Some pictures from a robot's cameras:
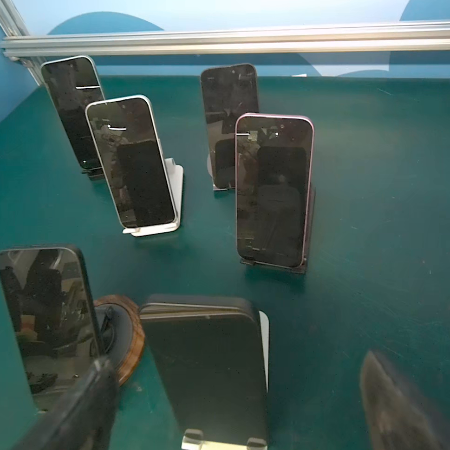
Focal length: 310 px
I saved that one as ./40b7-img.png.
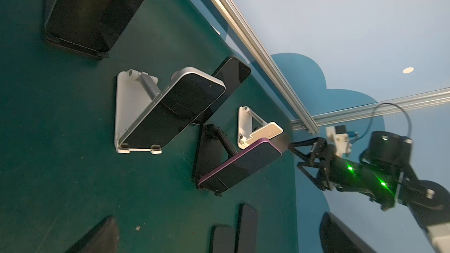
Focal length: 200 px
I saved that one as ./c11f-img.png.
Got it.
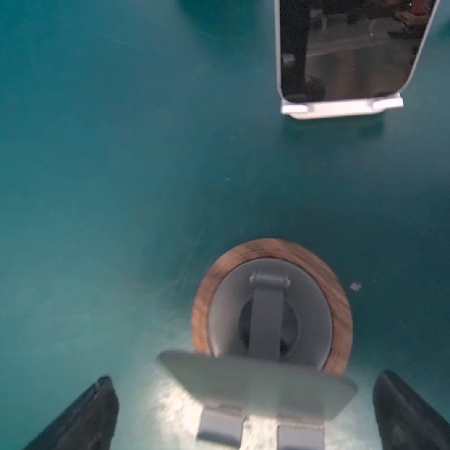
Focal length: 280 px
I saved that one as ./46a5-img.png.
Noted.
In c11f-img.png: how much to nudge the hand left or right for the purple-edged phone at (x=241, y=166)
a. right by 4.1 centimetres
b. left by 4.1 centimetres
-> a.
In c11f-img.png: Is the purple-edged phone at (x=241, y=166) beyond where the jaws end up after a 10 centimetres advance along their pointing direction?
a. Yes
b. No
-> a.
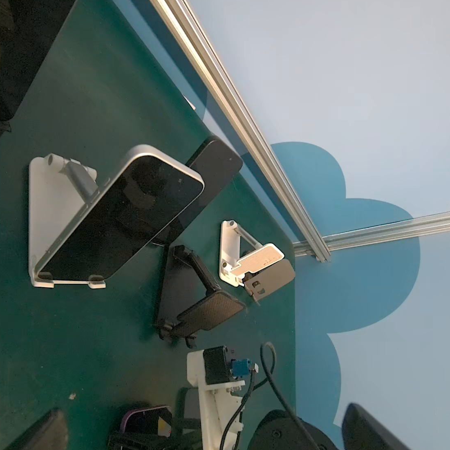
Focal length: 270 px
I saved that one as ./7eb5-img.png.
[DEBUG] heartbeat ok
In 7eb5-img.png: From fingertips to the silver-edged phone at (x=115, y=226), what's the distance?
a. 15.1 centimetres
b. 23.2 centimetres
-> a.
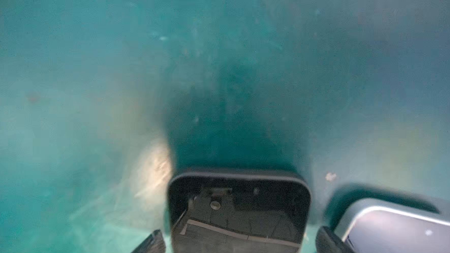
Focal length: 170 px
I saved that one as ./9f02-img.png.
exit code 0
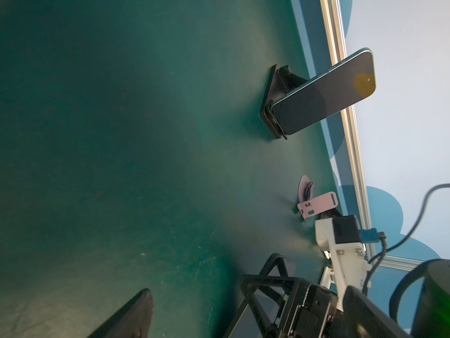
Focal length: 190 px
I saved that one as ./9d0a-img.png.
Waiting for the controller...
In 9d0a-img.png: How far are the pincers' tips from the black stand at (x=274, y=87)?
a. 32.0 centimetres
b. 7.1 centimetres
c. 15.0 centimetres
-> a.
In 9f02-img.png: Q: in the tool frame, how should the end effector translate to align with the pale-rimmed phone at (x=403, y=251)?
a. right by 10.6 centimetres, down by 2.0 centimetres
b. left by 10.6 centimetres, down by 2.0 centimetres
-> a.
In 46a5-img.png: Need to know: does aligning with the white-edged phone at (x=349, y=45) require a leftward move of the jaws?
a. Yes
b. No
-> b.
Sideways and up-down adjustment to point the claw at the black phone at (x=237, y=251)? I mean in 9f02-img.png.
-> right by 0.1 centimetres, down by 0.8 centimetres
